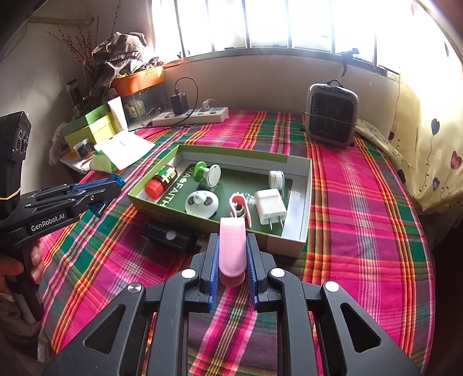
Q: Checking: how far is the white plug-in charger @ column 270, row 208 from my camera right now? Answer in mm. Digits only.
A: 208
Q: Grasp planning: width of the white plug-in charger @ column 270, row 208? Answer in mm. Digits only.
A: 34
